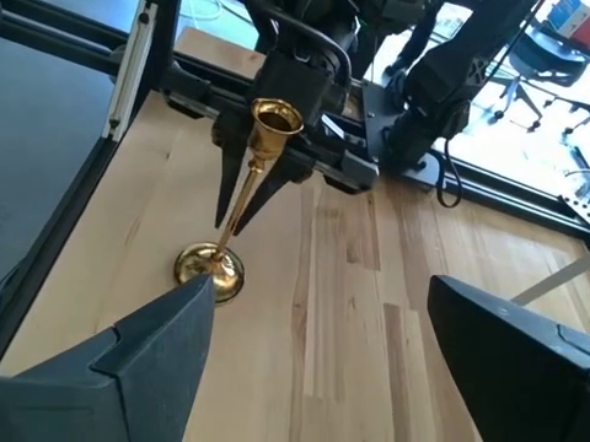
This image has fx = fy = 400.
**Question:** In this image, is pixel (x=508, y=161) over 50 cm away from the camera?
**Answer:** Yes

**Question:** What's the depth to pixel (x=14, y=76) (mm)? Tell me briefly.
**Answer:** Pixel (x=14, y=76) appears at a camera distance of 1518 mm.

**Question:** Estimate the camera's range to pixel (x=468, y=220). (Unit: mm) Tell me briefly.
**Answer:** The camera is separated from pixel (x=468, y=220) by 592 mm.

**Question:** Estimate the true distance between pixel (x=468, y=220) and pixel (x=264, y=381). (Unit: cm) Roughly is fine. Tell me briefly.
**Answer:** distance from pixel (x=468, y=220) to pixel (x=264, y=381) is roughly 40 cm

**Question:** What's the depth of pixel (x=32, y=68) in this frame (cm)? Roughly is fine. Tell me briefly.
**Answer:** From the lens, pixel (x=32, y=68) is about 159 cm away.

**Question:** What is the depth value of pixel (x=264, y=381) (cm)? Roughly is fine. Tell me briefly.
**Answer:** Pixel (x=264, y=381) has a depth from the camera of 34 cm.

